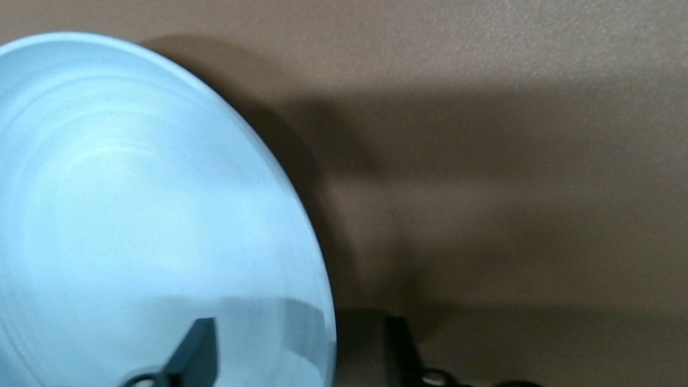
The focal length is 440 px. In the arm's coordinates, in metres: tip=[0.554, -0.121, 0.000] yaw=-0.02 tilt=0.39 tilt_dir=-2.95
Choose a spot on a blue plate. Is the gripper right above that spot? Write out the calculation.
Blue plate: pixel (110, 242)
Spot straight below the gripper: (303, 332)
Error right in the image ≈ -0.094 m
Error up in the image ≈ 0.025 m
Image right, in the arm's axes = (cos(yaw), sin(yaw)) = (cos(-0.02), sin(-0.02)) = (1.000, -0.020)
Image up, in the arm's axes = (-sin(yaw), cos(yaw)) = (0.020, 1.000)
Move = error right × image right + error up × image up = -0.094 × (1.000, -0.020) + 0.025 × (0.020, 1.000) = (-0.093, 0.027) m
New position = tip + move = (0.554, -0.121) + (-0.093, 0.027) = (0.461, -0.094) m
Length of the move = √((-0.093)² + 0.027²) = 0.097 m
Lined up (within 0.02 m)? 0.097 ≥ 0.02, so no
